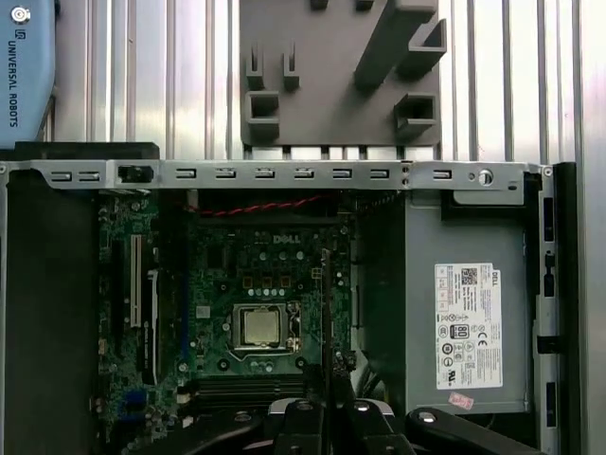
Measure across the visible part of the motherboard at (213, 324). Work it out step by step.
True size ≈ 24.0 cm
Opposite edges: (100, 323), (350, 326)
Size in the image = √((350 - 100)² + (326 - 323)²) = 250 px
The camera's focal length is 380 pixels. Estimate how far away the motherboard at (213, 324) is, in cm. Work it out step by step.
Depth = focal length · true size / size in the image = 380 · 24.0 / 250 = 36.5 cm
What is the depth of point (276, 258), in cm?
36.8
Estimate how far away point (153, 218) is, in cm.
36.1
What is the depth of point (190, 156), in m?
0.378
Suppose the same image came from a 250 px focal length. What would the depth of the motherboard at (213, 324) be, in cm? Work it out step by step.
Depth = focal length · true size / size in the image = 250 · 24.0 / 250 = 24.0 cm
